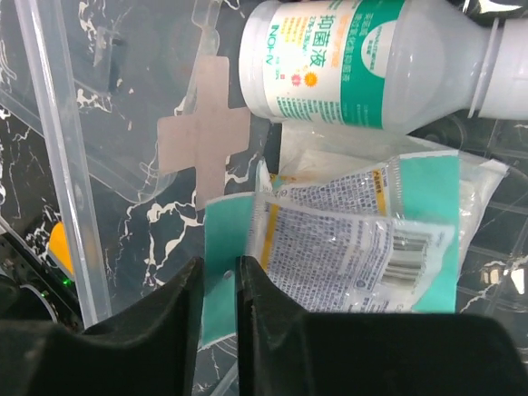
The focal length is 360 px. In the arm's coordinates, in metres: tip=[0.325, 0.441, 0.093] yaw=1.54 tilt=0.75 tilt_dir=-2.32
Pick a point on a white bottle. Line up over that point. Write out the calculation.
White bottle: at (394, 65)
Where the gripper would land: (218, 261)
Offset right in the picture ≈ 0.052 m
Offset up in the picture ≈ 0.076 m
Picture right, in the arm's axes = (cos(yaw), sin(yaw)) = (cos(1.54), sin(1.54)) = (0.031, 1.000)
Picture up, in the arm's axes = (-sin(yaw), cos(yaw)) = (-1.000, 0.031)
Move = offset right * picture right + offset up * picture up = 0.052 * (0.031, 1.000) + 0.076 * (-1.000, 0.031) = (-0.074, 0.054) m
New position = tip + move = (0.325, 0.441) + (-0.074, 0.054) = (0.251, 0.495) m
Distance to move = sqrt((-0.074)^2 + 0.054^2) = 0.092 m
Lined up before moving (within 0.02 m)? 0.092 >= 0.02, so no
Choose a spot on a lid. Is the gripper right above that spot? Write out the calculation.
Lid: at (506, 97)
Where the gripper would land: (218, 261)
Offset right in the picture ≈ 0.083 m
Offset up in the picture ≈ 0.068 m
Picture right, in the arm's axes = (cos(yaw), sin(yaw)) = (cos(1.54), sin(1.54)) = (0.031, 1.000)
Picture up, in the arm's axes = (-sin(yaw), cos(yaw)) = (-1.000, 0.031)
Move = offset right * picture right + offset up * picture up = 0.083 * (0.031, 1.000) + 0.068 * (-1.000, 0.031) = (-0.065, 0.085) m
New position = tip + move = (0.325, 0.441) + (-0.065, 0.085) = (0.260, 0.526) m
Distance to move = sqrt((-0.065)^2 + 0.085^2) = 0.107 m
Lined up (within 0.02 m)? 0.107 >= 0.02, so no
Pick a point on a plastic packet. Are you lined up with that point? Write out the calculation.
Plastic packet: at (337, 262)
Where the gripper would land: (218, 261)
Offset right in the picture ≈ 0.042 m
Offset up in the picture ≈ 0.000 m
Picture right, in the arm's axes = (cos(yaw), sin(yaw)) = (cos(1.54), sin(1.54)) = (0.031, 1.000)
Picture up, in the arm's axes = (-sin(yaw), cos(yaw)) = (-1.000, 0.031)
Move = offset right * picture right + offset up * picture up = 0.042 * (0.031, 1.000) + 0.000 * (-1.000, 0.031) = (0.001, 0.042) m
New position = tip + move = (0.325, 0.441) + (0.001, 0.042) = (0.326, 0.483) m
Distance to move = sqrt(0.001^2 + 0.042^2) = 0.042 m
Lined up (within 0.02 m)? 0.042 >= 0.02, so no
